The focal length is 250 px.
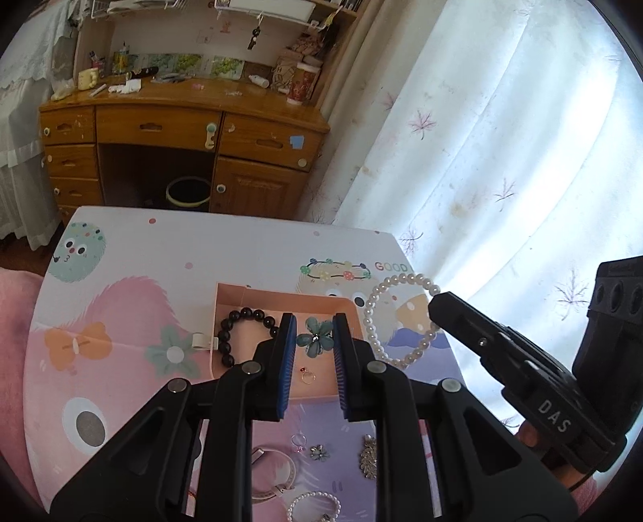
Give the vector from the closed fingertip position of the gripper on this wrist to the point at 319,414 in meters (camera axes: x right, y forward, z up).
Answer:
(0.005, 0.116, -0.157)

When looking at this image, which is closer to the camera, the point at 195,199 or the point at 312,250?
the point at 312,250

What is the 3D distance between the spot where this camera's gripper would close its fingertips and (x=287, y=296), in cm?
17.3

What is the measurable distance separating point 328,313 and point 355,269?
0.391 ft

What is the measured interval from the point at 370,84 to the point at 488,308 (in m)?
0.603

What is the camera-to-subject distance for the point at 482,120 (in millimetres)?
306

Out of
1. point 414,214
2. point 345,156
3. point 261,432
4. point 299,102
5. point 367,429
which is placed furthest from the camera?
point 299,102

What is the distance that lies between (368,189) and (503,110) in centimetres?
34.8

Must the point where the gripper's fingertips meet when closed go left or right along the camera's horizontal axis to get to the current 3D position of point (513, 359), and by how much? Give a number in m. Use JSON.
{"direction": "right", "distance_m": 0.090}

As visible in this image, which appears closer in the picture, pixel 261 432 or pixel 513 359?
pixel 513 359

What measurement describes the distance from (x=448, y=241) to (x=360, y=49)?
699 millimetres

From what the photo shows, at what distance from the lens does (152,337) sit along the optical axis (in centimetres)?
23.3

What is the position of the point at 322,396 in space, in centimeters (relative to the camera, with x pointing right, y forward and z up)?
(0.7, 22.4, -15.0)

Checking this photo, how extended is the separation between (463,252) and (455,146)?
0.230 metres

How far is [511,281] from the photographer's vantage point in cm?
28.1

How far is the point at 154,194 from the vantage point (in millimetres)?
1087

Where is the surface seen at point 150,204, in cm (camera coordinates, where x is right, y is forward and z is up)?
(-87.7, 108.8, 25.5)

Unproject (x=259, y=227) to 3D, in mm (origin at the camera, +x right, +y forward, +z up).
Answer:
(-98, 423, 44)

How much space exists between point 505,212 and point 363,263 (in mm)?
286

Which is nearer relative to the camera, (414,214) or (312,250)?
(312,250)

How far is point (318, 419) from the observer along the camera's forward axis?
24.1 cm

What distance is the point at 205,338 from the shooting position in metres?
0.235

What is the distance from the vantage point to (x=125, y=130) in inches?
22.78

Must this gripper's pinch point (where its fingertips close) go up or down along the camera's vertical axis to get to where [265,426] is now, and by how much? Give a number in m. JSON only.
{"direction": "down", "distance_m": 0.156}

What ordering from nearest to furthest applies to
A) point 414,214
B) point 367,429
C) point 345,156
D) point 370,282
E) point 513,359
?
point 513,359, point 367,429, point 370,282, point 414,214, point 345,156

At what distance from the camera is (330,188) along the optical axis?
73.3 centimetres

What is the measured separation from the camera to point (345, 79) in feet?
2.354
